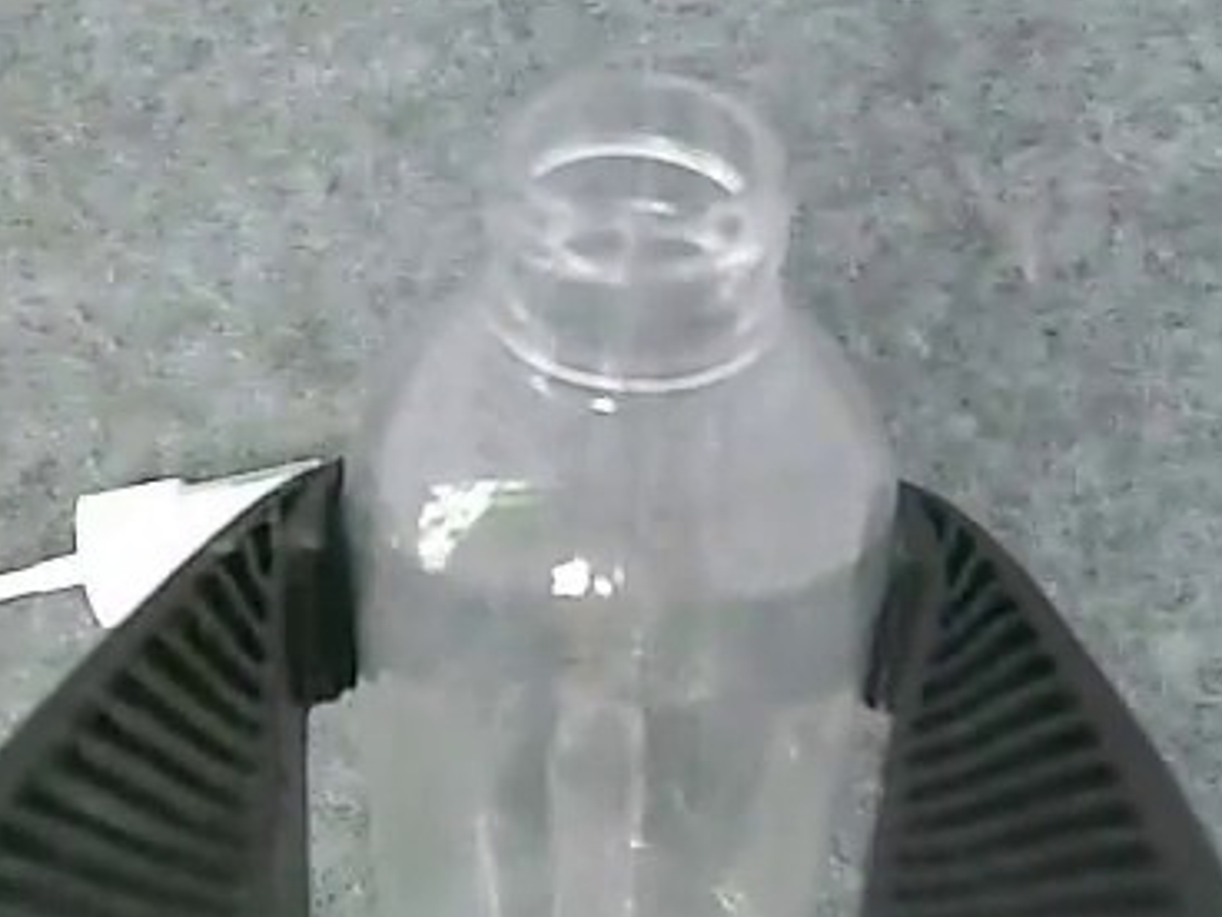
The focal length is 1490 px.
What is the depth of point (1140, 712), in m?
0.267
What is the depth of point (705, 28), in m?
0.303
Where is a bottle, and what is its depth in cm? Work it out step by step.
Position in the image: (622, 466)
Edges: (360, 576), (881, 576)
Apparent size = 881 − 360 = 521 px
Actual size ≈ 4.4 cm
Depth = focal length × actual size / apparent size = 1490 × 4.4 / 521 = 12.6 cm
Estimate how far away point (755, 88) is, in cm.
29.9
